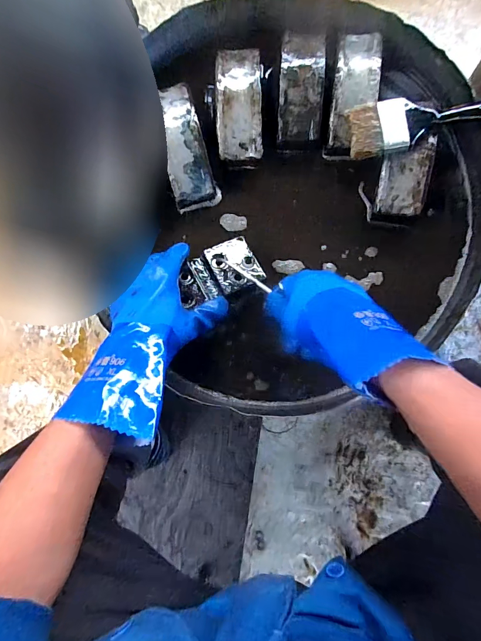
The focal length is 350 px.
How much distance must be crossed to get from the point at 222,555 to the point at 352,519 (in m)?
0.31

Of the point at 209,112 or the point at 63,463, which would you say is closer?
the point at 63,463

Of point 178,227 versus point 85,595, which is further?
point 178,227

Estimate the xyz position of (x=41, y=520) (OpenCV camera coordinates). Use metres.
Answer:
(-0.168, 0.169, 0.295)

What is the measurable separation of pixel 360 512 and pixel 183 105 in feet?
2.90

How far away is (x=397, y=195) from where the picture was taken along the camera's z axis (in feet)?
1.52

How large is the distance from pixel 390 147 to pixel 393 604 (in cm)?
52.5

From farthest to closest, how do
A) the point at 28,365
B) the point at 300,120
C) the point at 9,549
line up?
the point at 28,365
the point at 300,120
the point at 9,549

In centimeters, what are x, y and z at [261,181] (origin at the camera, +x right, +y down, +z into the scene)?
(3.1, -20.8, 52.5)

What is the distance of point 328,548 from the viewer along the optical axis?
799 millimetres

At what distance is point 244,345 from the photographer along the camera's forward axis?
51.5cm

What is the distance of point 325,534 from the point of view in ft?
2.64

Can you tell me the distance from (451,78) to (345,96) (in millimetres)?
142

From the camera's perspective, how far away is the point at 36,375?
90.3cm

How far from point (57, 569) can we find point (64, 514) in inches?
1.71

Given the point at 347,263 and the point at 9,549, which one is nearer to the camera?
the point at 9,549

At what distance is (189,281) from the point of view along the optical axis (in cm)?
45.9

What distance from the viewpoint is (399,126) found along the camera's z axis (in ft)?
1.44

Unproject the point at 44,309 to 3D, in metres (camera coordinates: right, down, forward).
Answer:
(-0.523, -0.029, 0.931)

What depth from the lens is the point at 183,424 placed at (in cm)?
84.3

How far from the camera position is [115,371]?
0.34m

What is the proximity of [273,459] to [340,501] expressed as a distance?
0.18 metres

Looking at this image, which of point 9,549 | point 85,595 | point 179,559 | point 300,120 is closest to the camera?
point 9,549
